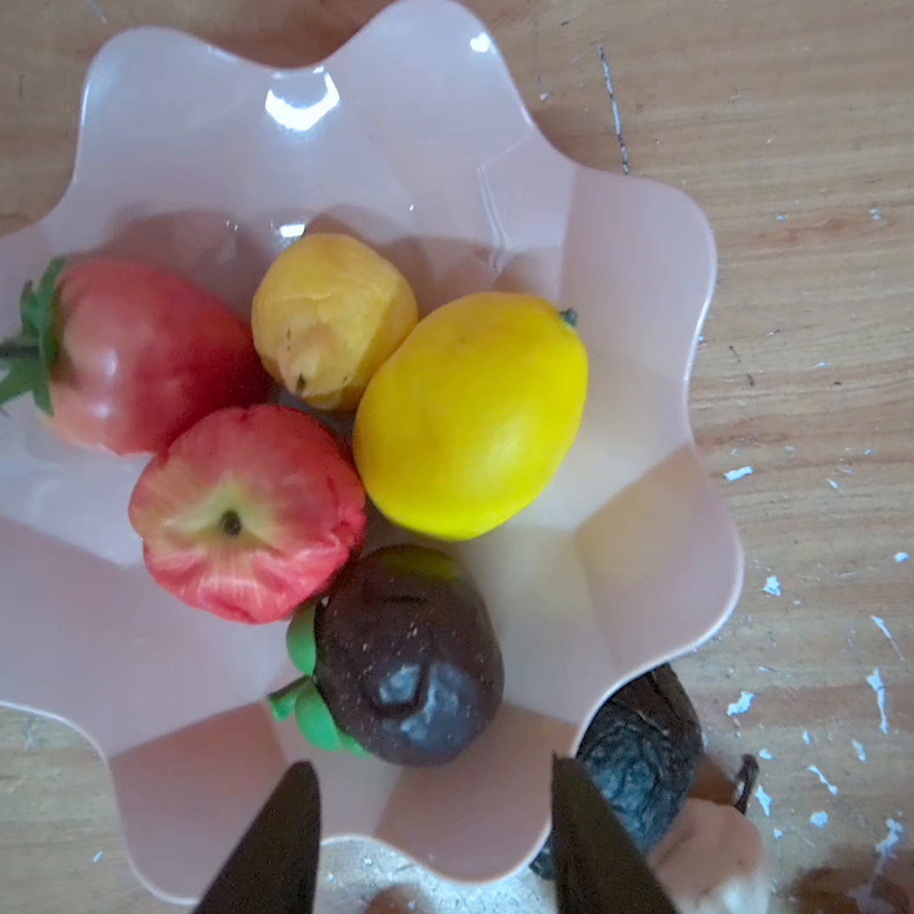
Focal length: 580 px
Input: If the photo were rotated 180 degrees, which side of the lemon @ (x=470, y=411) would the red fruit @ (x=246, y=505) be on, right or left?
Output: Right
Input: If a robot asked for the rightmost of the lemon and the red fruit @ (x=246, y=505) picked the lemon, did it make a mistake?
Output: No
